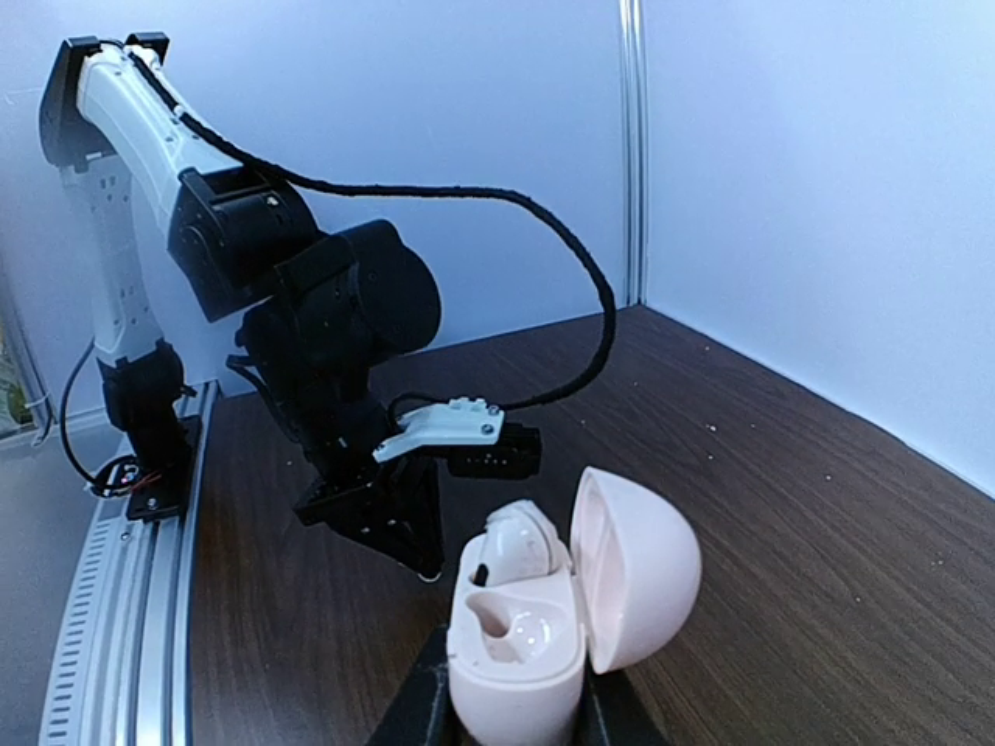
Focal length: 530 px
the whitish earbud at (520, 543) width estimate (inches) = 0.5
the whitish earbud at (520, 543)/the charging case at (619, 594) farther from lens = whitish earbud
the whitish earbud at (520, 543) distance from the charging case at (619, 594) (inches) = 1.0
